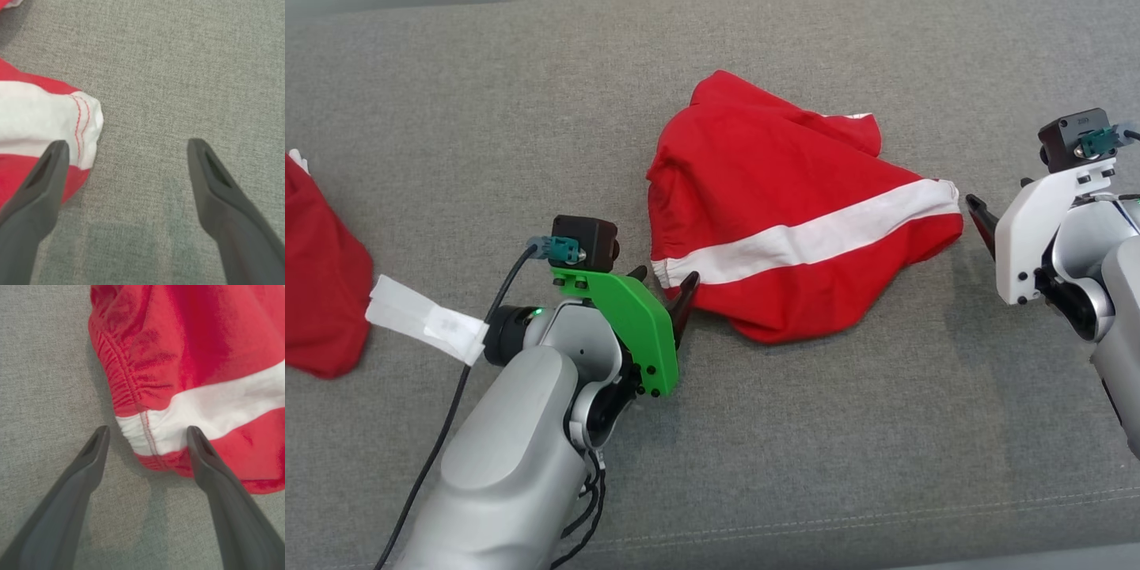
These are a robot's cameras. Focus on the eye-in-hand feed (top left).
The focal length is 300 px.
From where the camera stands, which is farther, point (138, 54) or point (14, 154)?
point (138, 54)

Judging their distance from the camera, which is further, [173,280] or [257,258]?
[173,280]

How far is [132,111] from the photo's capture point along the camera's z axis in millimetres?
162

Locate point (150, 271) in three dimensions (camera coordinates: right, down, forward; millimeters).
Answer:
(3, 61, 146)

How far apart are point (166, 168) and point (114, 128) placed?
0.113ft

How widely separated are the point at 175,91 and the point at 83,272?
0.343ft

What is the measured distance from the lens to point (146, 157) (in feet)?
0.517

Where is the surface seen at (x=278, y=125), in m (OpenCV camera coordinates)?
(0.078, -0.010, 0.178)

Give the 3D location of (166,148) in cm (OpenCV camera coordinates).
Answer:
(1.3, 0.3, 16.1)

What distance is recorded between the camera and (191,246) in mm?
152

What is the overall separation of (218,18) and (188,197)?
0.115m

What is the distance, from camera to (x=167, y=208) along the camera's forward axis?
15.4cm

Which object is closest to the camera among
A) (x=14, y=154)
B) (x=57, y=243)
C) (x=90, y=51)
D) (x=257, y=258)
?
(x=257, y=258)

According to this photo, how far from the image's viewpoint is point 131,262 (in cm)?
14.5

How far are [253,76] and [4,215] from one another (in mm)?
160

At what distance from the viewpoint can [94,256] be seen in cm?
14.3

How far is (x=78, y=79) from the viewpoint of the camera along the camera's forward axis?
161 millimetres

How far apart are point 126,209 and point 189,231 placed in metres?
0.033

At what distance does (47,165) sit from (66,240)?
6.4cm

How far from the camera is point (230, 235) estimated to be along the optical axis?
3.10 inches

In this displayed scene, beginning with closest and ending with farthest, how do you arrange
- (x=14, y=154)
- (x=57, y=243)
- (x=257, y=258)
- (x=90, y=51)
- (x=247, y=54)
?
1. (x=257, y=258)
2. (x=14, y=154)
3. (x=57, y=243)
4. (x=90, y=51)
5. (x=247, y=54)

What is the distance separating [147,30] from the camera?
0.177m

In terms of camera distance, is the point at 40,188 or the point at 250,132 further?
the point at 250,132
